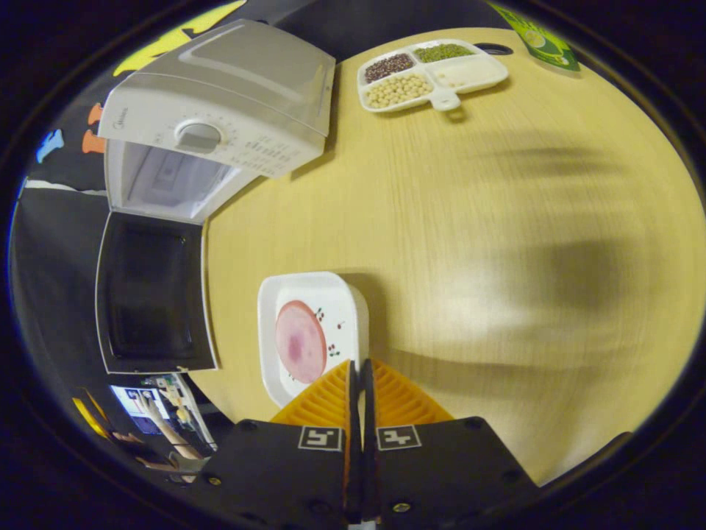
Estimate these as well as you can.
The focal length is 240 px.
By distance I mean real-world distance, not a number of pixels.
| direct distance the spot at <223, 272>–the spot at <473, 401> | 16.0 inches. |
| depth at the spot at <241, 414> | 13.0 inches. |
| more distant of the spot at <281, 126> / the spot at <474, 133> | The spot at <281, 126>. |
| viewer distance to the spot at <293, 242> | 9.8 inches. |
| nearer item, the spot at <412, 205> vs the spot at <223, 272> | The spot at <412, 205>. |
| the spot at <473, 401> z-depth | 4.7 inches. |
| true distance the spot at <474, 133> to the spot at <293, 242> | 8.3 inches. |
